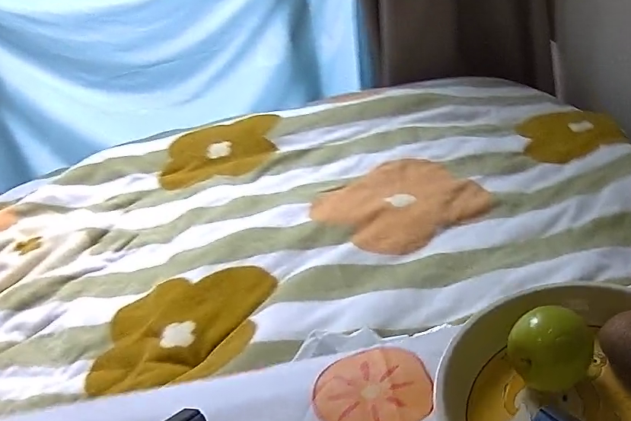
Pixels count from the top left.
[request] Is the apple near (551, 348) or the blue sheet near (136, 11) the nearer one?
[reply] apple
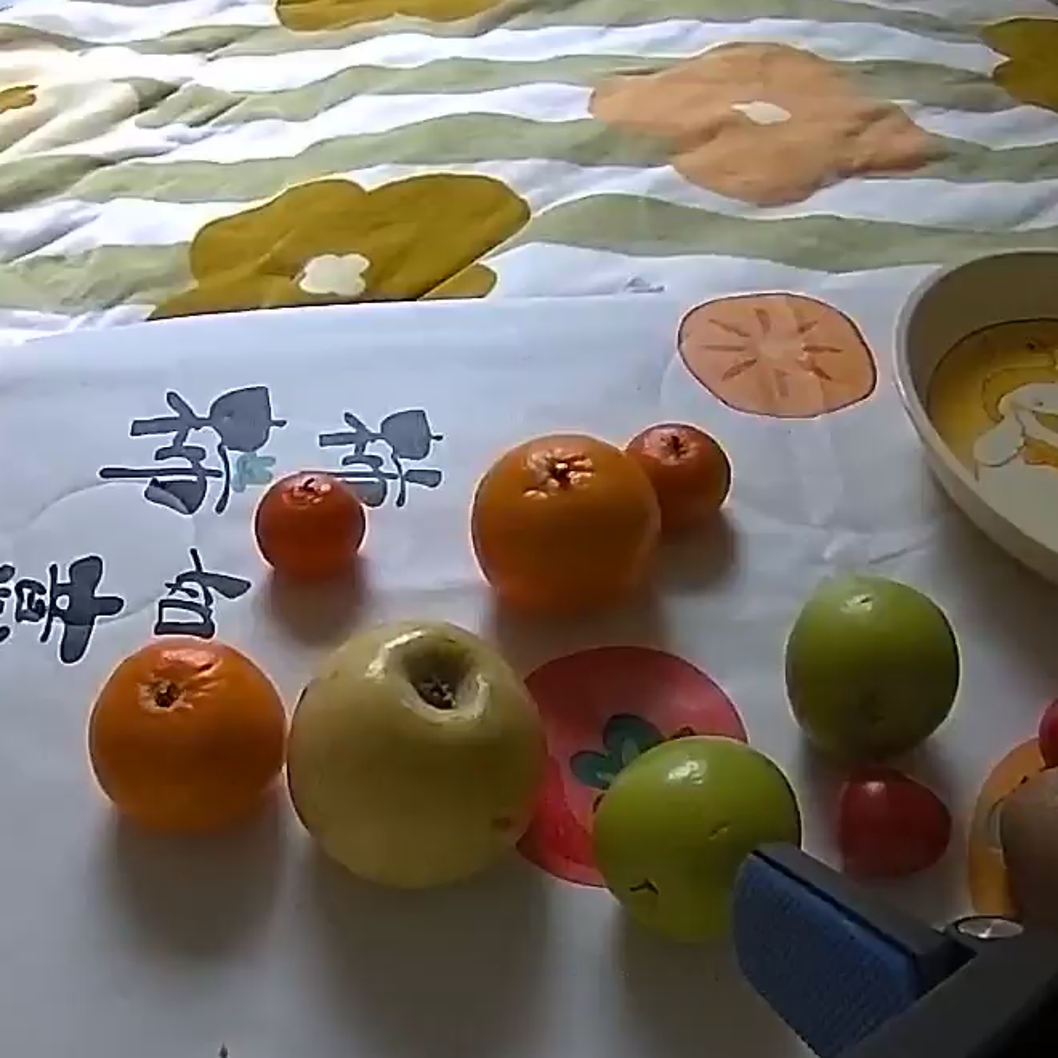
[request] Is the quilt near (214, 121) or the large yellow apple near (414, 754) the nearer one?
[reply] large yellow apple
